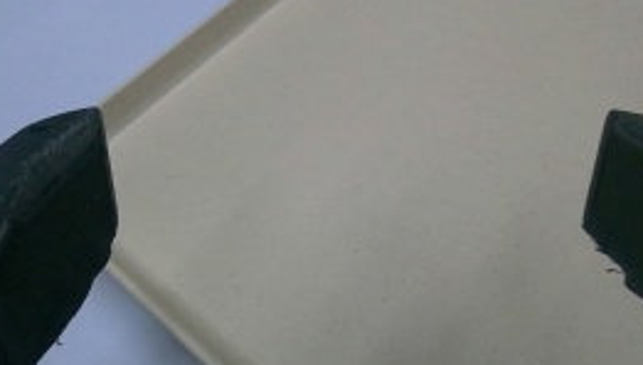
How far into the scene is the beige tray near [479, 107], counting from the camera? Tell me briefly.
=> 7.5 inches, roughly.
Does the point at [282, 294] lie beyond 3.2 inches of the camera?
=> yes
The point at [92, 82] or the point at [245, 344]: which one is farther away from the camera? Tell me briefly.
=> My answer is the point at [92, 82].
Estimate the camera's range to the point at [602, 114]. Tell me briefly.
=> Close to 7.0 inches.
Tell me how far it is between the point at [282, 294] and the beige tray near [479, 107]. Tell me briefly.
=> Roughly 3.8 inches.
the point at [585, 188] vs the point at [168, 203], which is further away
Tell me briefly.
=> The point at [168, 203] is the more distant one.
